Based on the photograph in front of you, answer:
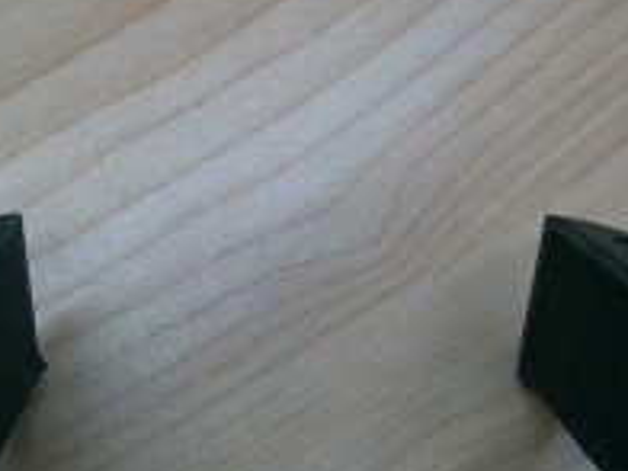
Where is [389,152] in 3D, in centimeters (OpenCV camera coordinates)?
(1.3, -1.4, 12.5)

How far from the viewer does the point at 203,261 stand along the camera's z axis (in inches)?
4.36

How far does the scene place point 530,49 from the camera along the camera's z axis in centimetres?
14.0

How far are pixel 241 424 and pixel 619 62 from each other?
9.9cm

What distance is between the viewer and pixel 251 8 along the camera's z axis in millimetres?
137

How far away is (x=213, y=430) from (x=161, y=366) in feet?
0.04

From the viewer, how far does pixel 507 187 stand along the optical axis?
124 millimetres

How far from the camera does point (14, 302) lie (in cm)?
8.4

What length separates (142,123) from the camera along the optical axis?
122mm

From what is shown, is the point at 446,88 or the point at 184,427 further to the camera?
the point at 446,88

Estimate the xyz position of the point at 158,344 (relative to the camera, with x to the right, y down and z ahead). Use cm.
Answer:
(-2.4, 1.7, 10.3)

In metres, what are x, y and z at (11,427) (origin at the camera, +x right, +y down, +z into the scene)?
(-0.040, 0.025, 0.086)

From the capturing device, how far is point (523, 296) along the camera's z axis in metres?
0.11

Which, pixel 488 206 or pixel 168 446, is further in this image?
pixel 488 206

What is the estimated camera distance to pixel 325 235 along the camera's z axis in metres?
0.12

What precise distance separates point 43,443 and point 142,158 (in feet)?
0.17

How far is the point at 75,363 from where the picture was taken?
0.329 ft

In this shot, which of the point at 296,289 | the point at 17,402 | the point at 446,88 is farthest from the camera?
the point at 446,88

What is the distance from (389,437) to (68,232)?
0.196 ft

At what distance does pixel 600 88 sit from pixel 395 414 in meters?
0.07

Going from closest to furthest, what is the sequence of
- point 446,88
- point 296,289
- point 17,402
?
point 17,402
point 296,289
point 446,88

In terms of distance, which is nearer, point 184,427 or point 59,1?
point 184,427

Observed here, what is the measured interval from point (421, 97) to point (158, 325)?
6.4cm
